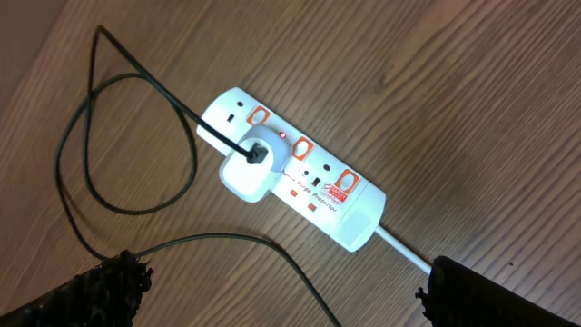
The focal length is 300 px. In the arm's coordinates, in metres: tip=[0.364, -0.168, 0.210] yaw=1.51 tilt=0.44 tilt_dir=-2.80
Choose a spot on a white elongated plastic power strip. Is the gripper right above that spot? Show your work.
White elongated plastic power strip: pixel (328, 192)
Where the gripper would land: (324, 194)
Error right in the picture ≈ 0.003 m
Error up in the picture ≈ 0.002 m
Picture right, in the arm's axes = (cos(yaw), sin(yaw)) = (cos(1.51), sin(1.51)) = (0.061, 0.998)
Picture up, in the arm's axes = (-sin(yaw), cos(yaw)) = (-0.998, 0.061)
Move = error right * picture right + error up * picture up = 0.003 * (0.061, 0.998) + 0.002 * (-0.998, 0.061) = (-0.002, 0.003) m
Target = tip + move = (0.364, -0.168) + (-0.002, 0.003) = (0.362, -0.165) m
Length of the move = sqrt((-0.002)^2 + 0.003^2) = 0.004 m
Lined up (within 0.02 m)? 0.004 < 0.02, so yes
